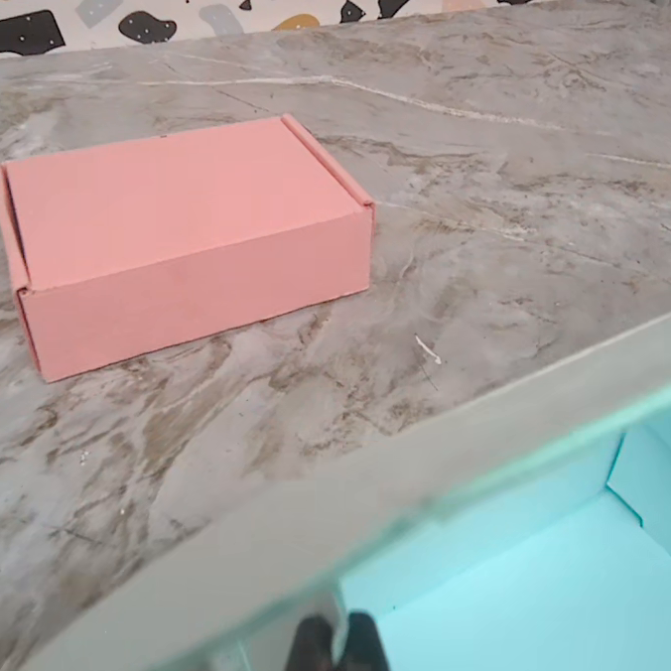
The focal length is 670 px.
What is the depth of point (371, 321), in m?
0.306
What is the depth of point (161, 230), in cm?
28.0
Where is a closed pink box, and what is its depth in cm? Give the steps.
Location: (179, 231)
Edge pixels: (9, 275), (373, 201)
Span in pixels = √((373 − 9)² + (275 − 201)²) = 371 px
Physical span ≈ 15.2 cm
Distance = focal length × physical span ÷ span in pixels = 670 × 15.2 ÷ 371 = 27.5 cm
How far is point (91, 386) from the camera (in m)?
0.269
